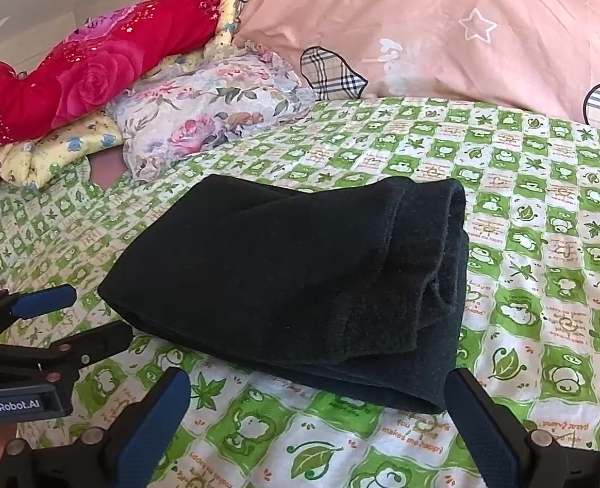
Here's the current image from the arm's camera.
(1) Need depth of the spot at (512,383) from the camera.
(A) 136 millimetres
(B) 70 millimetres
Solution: (A)
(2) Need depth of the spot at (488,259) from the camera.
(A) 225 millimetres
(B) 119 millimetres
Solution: (A)
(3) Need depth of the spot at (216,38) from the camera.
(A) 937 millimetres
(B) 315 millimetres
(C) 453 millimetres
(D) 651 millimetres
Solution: (D)
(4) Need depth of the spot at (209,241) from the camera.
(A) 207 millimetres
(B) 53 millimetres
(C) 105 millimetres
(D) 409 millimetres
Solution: (A)
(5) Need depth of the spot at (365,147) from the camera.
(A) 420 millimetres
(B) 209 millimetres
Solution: (A)
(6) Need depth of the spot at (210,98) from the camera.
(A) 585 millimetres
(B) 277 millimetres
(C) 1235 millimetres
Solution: (A)
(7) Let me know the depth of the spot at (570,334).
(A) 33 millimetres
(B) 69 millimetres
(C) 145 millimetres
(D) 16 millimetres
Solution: (C)
